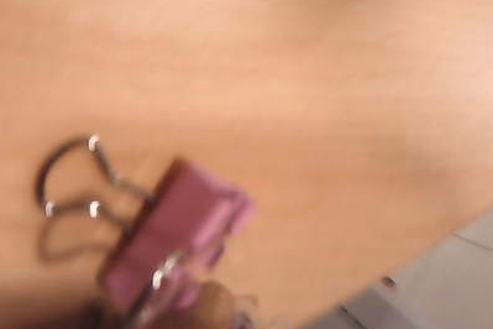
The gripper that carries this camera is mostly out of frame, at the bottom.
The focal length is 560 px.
Question: What move in the plane normal to the approach direction makes the tool tip face the stray pink clip at (176, 230) head-on? A rough figure will do. Reply in plain English.
Answer: The lateral and vertical move bringing the gripper in line with the stray pink clip at (176, 230) is 0 centimetres to the right and 1 centimetre up.

